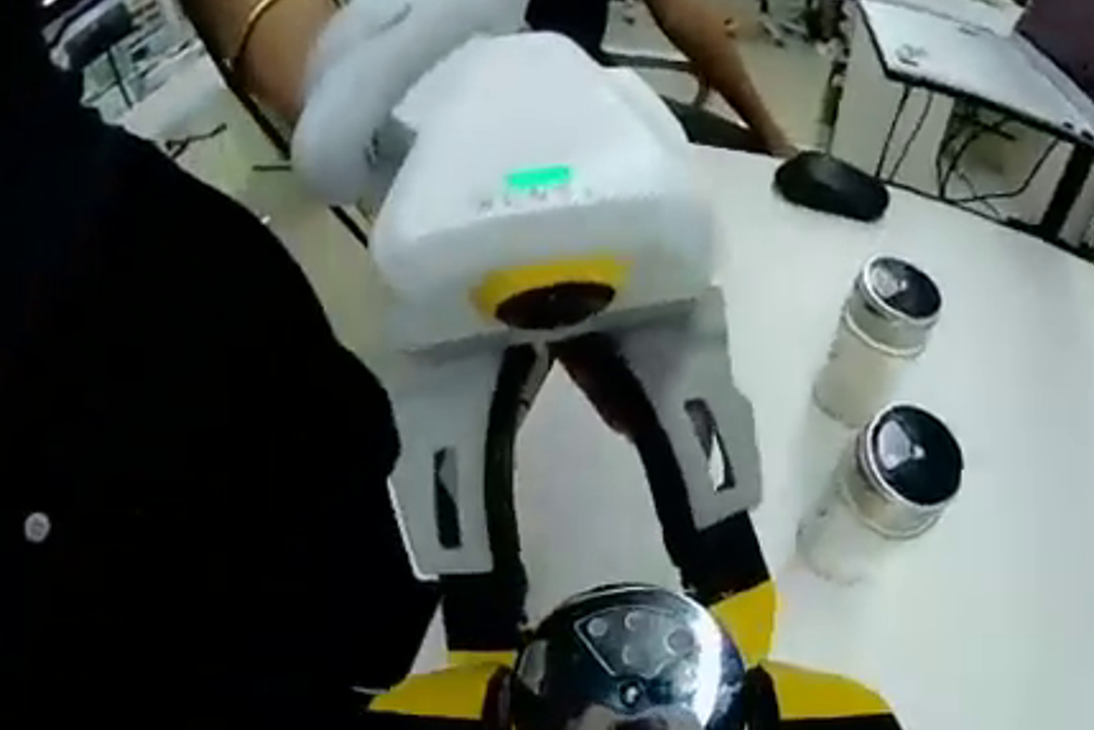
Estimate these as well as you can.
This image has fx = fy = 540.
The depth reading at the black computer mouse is 15.4 in.
